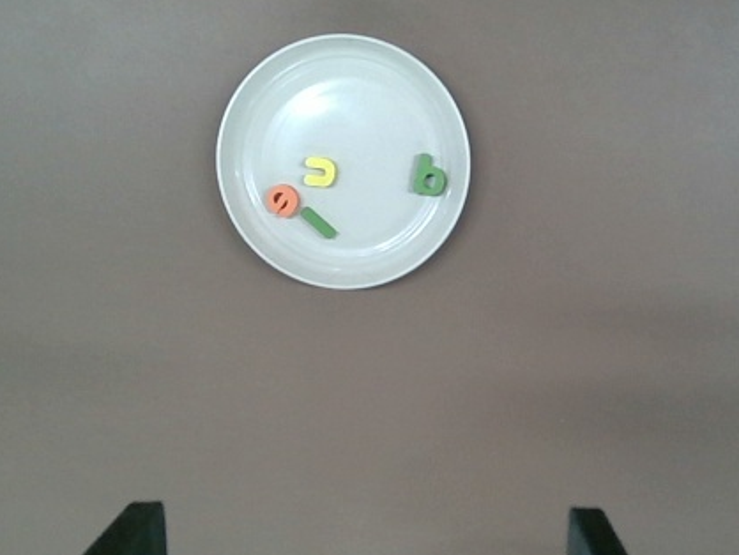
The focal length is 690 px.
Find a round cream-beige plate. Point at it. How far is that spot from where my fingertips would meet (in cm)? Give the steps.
Where the fingertips would meet: at (373, 522), depth ≈ 16.4 cm
Round cream-beige plate: at (380, 75), depth ≈ 54.0 cm
Ahead = object depth - fingertip depth = 54.0 - 16.4 = 37.6 cm
Right of the fingertips ≈ -1.9 cm
Down from the fingertips ≈ -21.6 cm
Straight-line distance = sqrt(ahead^2 + right^2 + down^2) = sqrt(37.6^2 + (-1.9)^2 + (-21.6)^2) = 43.4 cm
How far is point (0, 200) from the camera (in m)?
0.56
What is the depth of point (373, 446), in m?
0.61
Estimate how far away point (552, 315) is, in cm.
58.7
